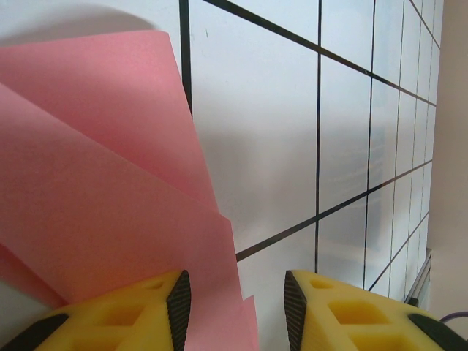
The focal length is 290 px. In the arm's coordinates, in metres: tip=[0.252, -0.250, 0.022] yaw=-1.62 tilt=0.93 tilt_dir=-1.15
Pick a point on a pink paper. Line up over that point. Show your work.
Pink paper: at (93, 223)
Going straight down, the gripper lands at: (202, 269)
Gap right in the image ≈ -0.037 m
Gap up in the image ≈ 0.024 m
Image right, in the arm's axes = (cos(yaw), sin(yaw)) = (cos(-1.62), sin(-1.62)) = (-0.049, -0.999)
Image up, in the arm's axes = (-sin(yaw), cos(yaw)) = (0.999, -0.049)
Move = gap right × image right + gap up × image up = -0.037 × (-0.049, -0.999) + 0.024 × (0.999, -0.049) = (0.026, 0.036) m
Goal = tip + move = (0.252, -0.250) + (0.026, 0.036) = (0.278, -0.214) m
Distance to move = √(0.026² + 0.036²) = 0.044 m
Lined up before moving (within 0.02 m)? 0.044 ≥ 0.02, so no
